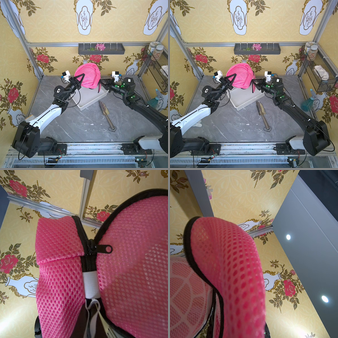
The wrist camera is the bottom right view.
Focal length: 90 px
Comparing the surface at column 268, row 227 and the surface at column 336, row 239, the more distant object is the surface at column 336, row 239.
In camera coordinates, the surface at column 274, row 191 has a depth of 60 centimetres.
The vector from the surface at column 268, row 227 to the surface at column 323, row 202 has a length of 138 centimetres.
Measured from the camera, the surface at column 323, row 202 is 169 centimetres away.
Looking through the camera, the surface at column 271, row 182 is about 54 centimetres away.
